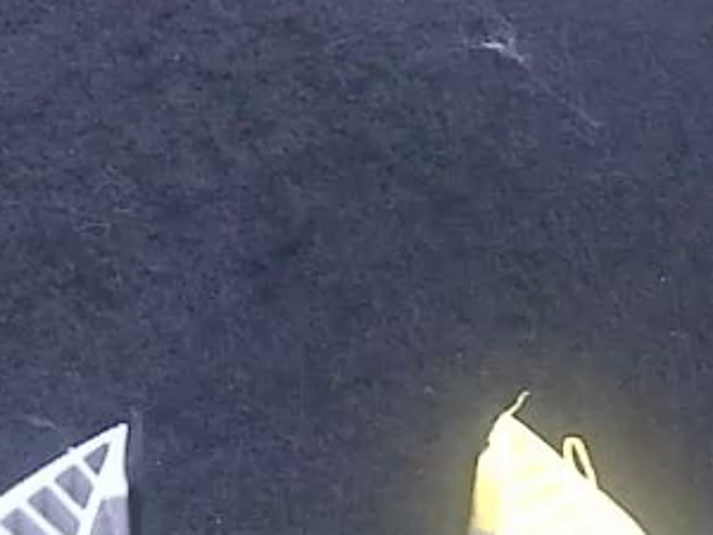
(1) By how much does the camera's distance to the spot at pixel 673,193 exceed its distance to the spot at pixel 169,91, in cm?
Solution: 5.4
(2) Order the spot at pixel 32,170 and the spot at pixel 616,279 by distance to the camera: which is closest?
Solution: spot at pixel 32,170
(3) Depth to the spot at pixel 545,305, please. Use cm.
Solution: 25.7
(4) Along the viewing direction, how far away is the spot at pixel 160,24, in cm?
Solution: 25.3
